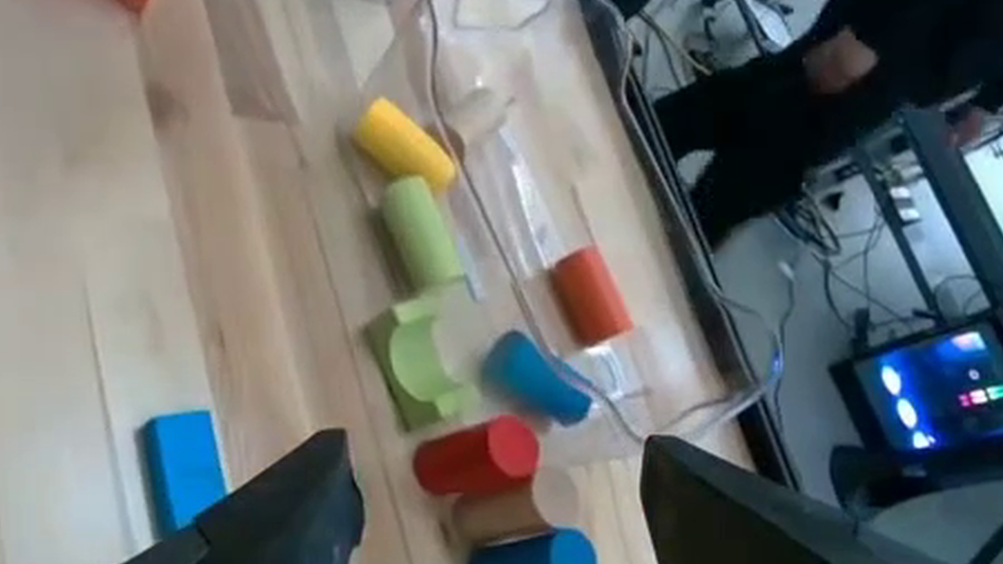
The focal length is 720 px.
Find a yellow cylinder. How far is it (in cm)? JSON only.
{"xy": [400, 143], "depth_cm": 39.8}
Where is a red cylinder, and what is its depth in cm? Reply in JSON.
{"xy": [473, 458], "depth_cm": 33.4}
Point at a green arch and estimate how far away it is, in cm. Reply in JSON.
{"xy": [417, 357], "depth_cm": 37.2}
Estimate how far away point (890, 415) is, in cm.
261.5
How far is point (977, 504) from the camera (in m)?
2.948
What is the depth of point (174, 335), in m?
0.314
